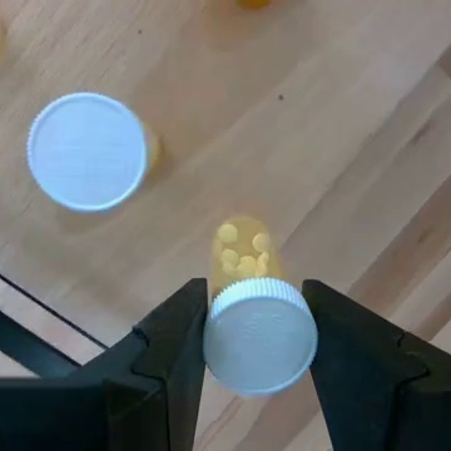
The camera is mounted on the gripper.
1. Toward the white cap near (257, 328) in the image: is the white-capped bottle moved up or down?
down
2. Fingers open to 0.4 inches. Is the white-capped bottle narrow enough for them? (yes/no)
no
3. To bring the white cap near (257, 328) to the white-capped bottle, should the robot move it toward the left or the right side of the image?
left
